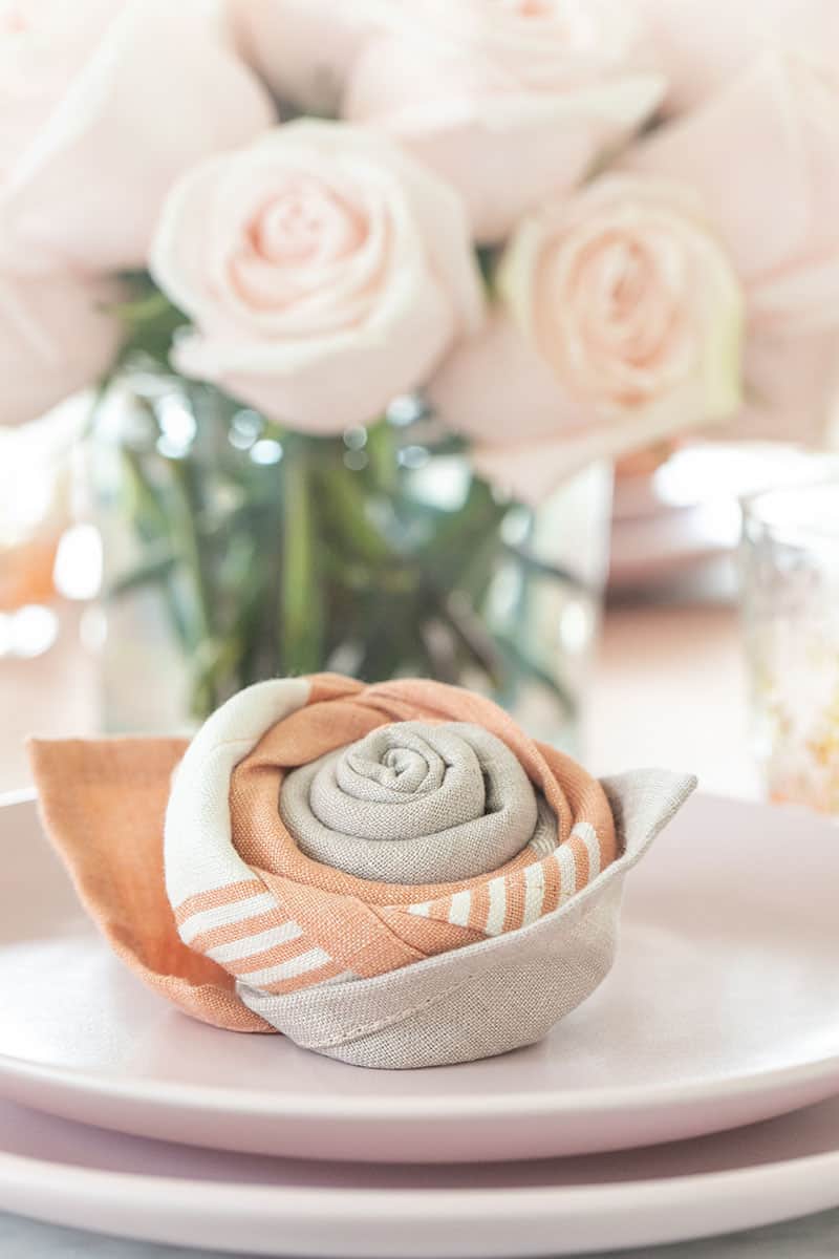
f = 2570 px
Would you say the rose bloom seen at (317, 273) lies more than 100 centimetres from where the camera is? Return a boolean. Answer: false
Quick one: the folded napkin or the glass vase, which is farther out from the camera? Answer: the glass vase
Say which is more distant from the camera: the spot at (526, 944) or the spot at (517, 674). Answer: the spot at (517, 674)
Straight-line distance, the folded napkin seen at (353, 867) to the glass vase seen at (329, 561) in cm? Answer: 26.5 centimetres
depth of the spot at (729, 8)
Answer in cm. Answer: 65.1 centimetres
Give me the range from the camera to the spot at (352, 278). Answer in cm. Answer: 60.3 centimetres
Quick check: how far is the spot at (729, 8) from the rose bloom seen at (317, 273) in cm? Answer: 13.4 centimetres
